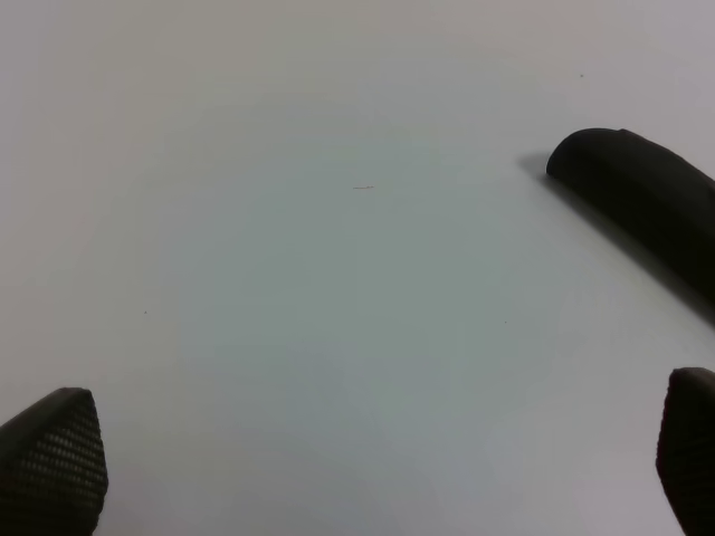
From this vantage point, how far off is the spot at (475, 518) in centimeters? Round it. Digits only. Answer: 33
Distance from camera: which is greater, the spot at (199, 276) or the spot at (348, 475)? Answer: spot at (199, 276)
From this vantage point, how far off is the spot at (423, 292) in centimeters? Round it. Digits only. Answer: 41
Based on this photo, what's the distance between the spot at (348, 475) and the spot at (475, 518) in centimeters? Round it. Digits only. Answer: 7
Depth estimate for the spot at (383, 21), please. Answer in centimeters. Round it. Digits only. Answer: 54
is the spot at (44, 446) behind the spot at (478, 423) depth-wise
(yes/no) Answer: No.
